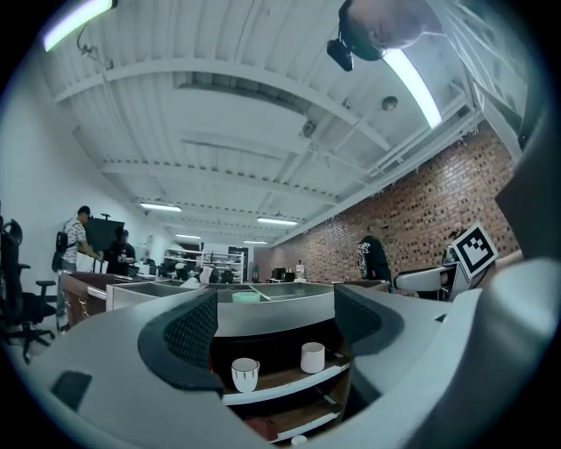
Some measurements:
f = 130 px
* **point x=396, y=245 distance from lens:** 183.5 cm.
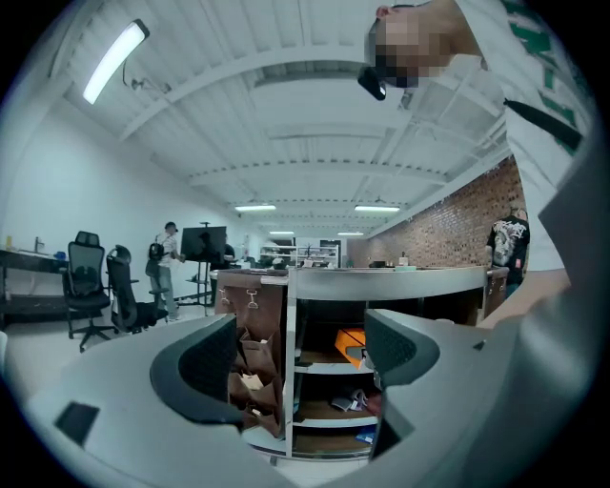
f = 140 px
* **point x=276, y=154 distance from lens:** 229.6 cm.
